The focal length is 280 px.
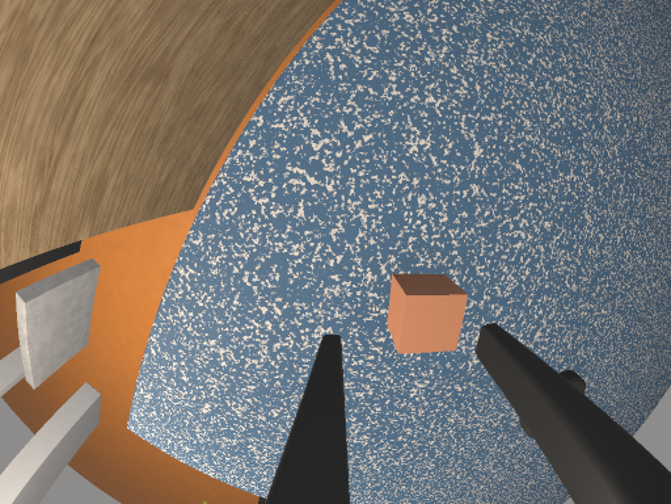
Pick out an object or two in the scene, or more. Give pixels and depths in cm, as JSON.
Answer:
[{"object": "cube", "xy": [425, 313], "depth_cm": 15.3}]

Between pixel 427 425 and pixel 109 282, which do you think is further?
pixel 109 282

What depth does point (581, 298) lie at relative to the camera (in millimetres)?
198

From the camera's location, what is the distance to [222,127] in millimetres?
839

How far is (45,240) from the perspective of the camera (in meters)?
0.33

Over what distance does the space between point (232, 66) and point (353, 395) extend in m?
0.81

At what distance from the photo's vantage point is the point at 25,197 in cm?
24.4

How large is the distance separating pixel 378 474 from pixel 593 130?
1.335 feet

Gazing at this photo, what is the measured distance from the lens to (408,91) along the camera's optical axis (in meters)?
0.16

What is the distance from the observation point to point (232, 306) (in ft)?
0.63

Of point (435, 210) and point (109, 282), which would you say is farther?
point (109, 282)

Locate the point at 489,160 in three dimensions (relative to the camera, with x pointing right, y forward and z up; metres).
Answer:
(0.106, 0.169, 0.063)

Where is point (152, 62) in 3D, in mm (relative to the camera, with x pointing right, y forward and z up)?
(-340, 365, 352)

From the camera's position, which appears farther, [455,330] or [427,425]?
[427,425]

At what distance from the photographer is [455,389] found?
21.5cm

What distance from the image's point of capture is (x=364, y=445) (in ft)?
0.75

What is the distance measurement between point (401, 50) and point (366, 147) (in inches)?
2.92

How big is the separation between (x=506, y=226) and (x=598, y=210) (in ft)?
0.38
